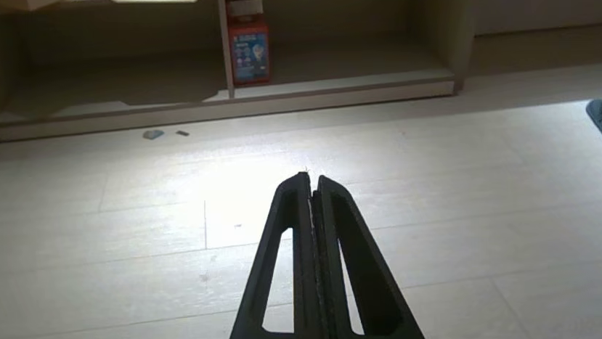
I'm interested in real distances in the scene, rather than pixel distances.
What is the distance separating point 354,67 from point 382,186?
2.067 ft

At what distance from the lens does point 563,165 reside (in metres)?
1.376

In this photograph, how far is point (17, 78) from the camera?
65.83 inches

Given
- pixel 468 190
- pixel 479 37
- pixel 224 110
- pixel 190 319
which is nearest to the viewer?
pixel 190 319

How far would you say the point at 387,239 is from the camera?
111.3 centimetres

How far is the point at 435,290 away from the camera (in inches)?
38.86

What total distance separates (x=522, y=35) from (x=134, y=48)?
166.8cm

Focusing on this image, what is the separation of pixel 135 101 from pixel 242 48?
1.302ft

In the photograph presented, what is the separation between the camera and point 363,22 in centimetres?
201.0

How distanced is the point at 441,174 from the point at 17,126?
131.8cm

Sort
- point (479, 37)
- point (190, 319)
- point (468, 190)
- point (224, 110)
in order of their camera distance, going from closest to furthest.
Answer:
point (190, 319)
point (468, 190)
point (224, 110)
point (479, 37)

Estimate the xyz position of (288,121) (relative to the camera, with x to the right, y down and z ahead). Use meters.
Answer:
(-0.045, -0.157, 1.601)

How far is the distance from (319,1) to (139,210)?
115.6 centimetres

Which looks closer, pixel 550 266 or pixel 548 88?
pixel 550 266

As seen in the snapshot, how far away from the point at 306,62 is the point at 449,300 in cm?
111.0

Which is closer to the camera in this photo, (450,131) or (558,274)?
(558,274)

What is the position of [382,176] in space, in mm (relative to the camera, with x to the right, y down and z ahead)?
(222, 23, 1333)

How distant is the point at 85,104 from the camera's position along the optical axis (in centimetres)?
155.7

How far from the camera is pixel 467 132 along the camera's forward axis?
152.6 cm

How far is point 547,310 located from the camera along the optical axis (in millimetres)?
946

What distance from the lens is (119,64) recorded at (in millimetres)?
1810

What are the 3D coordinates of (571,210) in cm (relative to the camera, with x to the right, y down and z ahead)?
(66.8, 10.5, 120.3)

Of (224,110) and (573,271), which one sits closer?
(573,271)
